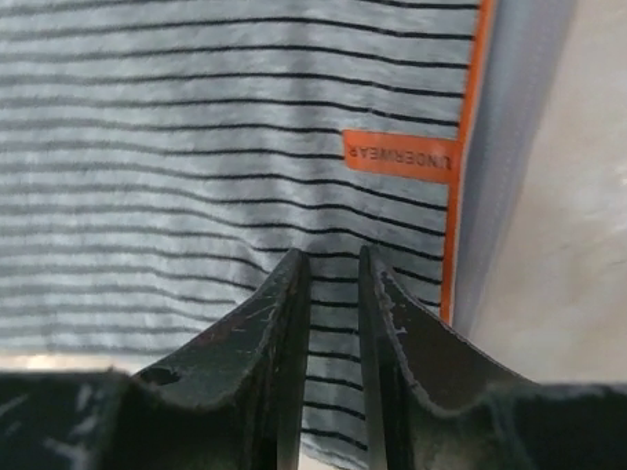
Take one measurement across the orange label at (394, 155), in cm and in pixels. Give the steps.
Actual size ≈ 2.9 cm
Edges: (343, 150), (459, 162)
Size in the image = √((459 - 343)² + (162 - 150)²) = 117 px
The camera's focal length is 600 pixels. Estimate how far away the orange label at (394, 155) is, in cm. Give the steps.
Depth = focal length · actual size / size in the image = 600 · 2.9 / 117 = 14.9 cm
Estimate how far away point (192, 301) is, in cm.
16.9
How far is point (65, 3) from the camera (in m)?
0.157
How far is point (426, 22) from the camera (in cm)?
13.9
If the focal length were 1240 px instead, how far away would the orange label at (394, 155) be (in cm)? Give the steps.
Depth = focal length · actual size / size in the image = 1240 · 2.9 / 117 = 30.7 cm
